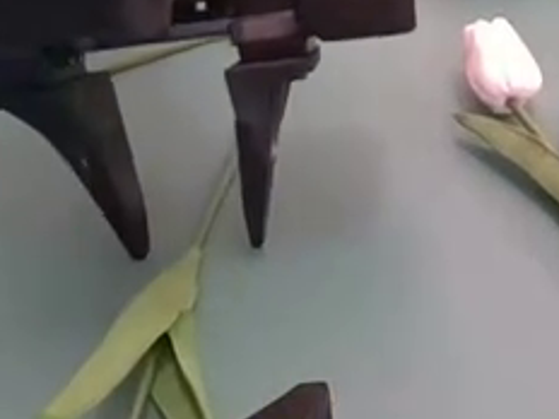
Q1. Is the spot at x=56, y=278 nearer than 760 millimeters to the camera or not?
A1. Yep

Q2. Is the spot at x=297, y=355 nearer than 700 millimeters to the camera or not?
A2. Yep

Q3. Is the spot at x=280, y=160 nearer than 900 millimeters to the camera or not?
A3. Yep

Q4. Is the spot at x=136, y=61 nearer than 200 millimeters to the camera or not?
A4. Nope

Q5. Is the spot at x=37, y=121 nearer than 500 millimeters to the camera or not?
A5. Yep

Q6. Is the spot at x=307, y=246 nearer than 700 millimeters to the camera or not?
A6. Yep

